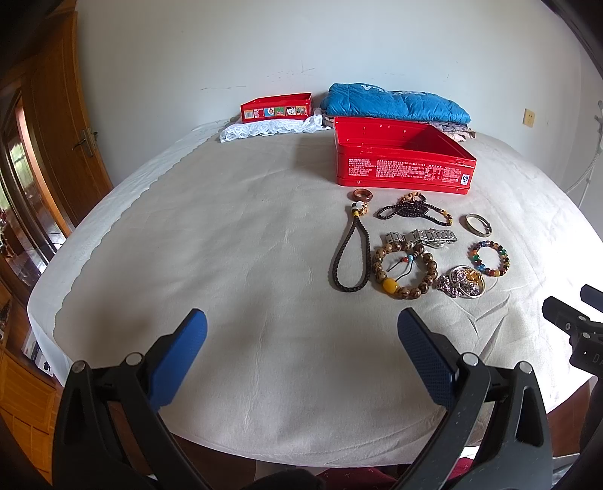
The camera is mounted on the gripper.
Who's farther from the camera here, the point at (168, 394) or the point at (117, 236)?
[a] the point at (117, 236)
[b] the point at (168, 394)
a
Which of the point at (310, 349) and the point at (391, 117) is at the greater distance from the camera?
[a] the point at (391, 117)
[b] the point at (310, 349)
a
What's the camera depth reading for the point at (492, 278)?
[a] 37 centimeters
[b] 119 centimeters
[c] 66 centimeters
[d] 20 centimeters
d
